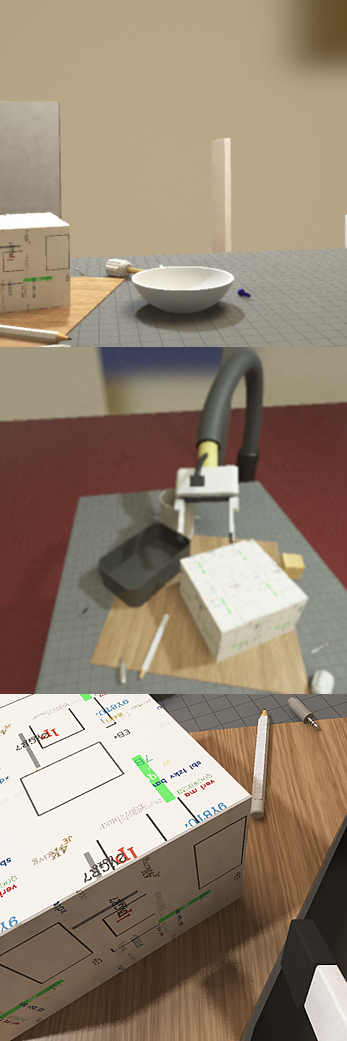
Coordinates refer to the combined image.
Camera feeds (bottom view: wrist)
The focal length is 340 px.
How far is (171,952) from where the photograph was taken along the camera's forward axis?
208 mm

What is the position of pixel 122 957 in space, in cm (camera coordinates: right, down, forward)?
(-2.9, 5.1, 19.1)

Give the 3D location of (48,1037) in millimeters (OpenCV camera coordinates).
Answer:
(-71, 96, 192)

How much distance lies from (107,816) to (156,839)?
0.081 feet

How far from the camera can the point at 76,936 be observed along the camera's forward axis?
0.478 feet

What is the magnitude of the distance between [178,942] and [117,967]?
0.04m

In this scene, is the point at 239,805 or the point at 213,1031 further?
the point at 213,1031

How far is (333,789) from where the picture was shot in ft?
0.84

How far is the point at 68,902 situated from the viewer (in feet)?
0.41

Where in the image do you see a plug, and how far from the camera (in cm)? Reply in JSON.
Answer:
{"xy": [301, 711], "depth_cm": 29.4}

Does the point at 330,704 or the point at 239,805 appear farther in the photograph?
the point at 330,704

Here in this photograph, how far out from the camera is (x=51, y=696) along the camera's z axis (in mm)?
189

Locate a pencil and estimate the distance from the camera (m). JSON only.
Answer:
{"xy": [260, 767], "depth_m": 0.265}

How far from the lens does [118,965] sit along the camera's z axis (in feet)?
0.64

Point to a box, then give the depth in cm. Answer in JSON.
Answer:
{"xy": [81, 844], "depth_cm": 13.4}

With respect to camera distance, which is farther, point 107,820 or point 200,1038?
point 200,1038

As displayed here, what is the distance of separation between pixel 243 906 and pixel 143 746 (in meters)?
0.12

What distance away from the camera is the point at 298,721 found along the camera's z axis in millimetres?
304

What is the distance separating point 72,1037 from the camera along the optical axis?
0.624 feet

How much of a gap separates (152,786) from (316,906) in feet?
0.43
